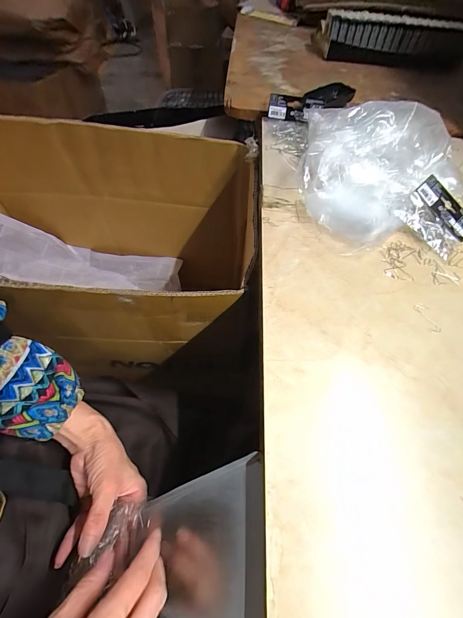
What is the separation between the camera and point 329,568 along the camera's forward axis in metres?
0.21

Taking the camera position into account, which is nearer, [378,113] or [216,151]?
[378,113]

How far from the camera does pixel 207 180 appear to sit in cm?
63.1

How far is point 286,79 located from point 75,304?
638 mm

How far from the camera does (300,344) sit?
31.0 centimetres

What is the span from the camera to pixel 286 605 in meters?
0.20

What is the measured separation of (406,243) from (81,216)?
715mm

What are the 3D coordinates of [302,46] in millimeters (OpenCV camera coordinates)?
(172, -628, 703)

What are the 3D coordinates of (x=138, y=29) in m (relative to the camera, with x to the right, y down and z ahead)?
(-0.642, -1.925, 2.068)

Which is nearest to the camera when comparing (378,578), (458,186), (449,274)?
(378,578)

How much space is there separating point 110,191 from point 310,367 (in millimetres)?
617

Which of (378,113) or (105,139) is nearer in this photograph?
(378,113)

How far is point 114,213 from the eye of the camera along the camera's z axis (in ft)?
2.42

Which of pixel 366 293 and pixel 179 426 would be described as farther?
pixel 179 426

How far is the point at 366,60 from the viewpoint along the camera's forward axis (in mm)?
658

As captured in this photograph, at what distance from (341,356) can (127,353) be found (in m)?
0.40

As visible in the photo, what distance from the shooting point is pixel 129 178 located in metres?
0.65

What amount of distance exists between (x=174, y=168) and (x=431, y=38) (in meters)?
0.63

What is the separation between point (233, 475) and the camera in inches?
10.55

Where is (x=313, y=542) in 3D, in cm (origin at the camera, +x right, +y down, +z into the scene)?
(6.2, 17.7, 22.0)

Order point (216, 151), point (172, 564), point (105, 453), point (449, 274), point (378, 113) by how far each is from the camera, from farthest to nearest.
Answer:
point (216, 151), point (378, 113), point (449, 274), point (105, 453), point (172, 564)

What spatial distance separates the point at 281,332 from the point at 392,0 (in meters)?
0.95

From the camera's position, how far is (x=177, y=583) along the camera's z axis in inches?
10.47
